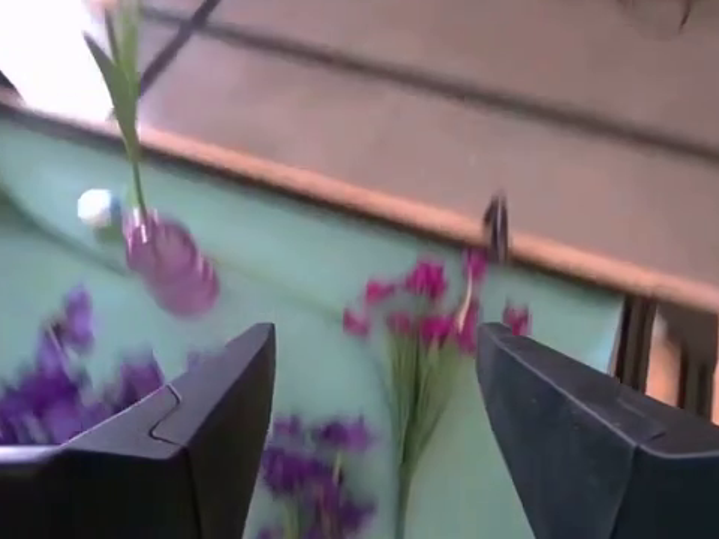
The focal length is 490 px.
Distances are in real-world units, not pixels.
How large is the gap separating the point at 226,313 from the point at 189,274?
73 mm

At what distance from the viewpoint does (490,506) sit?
41.4 cm

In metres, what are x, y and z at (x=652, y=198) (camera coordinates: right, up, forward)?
(0.948, 0.231, 1.597)

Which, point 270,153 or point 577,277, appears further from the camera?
point 270,153

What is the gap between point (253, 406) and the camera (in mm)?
85

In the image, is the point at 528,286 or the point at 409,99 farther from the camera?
the point at 409,99

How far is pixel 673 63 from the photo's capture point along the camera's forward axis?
1869 mm

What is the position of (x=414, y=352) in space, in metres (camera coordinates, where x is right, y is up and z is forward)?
(0.052, -0.079, 0.467)

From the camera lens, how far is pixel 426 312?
48.6cm

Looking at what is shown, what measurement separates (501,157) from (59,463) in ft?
5.75

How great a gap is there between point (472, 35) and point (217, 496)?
2155mm

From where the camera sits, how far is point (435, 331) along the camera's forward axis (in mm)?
472

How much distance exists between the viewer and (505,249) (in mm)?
510

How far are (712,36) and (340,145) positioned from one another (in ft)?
5.08

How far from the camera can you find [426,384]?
452 mm

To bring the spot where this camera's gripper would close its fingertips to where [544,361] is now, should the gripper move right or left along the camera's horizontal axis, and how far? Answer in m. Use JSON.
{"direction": "right", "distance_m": 0.025}

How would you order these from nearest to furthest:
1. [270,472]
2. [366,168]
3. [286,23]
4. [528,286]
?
1. [270,472]
2. [528,286]
3. [366,168]
4. [286,23]

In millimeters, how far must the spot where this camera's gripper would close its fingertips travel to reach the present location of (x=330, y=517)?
330

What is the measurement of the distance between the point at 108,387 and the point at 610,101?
1.90 m

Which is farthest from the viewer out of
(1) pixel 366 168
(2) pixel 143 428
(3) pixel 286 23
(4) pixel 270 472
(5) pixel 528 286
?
(3) pixel 286 23

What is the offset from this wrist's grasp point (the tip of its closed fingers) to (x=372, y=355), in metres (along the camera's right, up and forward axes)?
(0.005, -0.067, 0.373)

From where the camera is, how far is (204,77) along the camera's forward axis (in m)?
1.84

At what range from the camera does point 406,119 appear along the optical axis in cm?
174.5

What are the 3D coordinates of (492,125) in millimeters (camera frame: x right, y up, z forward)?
(468, 513, 1733)

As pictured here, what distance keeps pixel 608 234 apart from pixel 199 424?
1.68 metres

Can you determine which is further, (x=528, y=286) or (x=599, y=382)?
(x=528, y=286)

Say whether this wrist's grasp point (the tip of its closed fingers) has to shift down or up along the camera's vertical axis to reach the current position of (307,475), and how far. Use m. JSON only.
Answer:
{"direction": "down", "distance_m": 0.153}
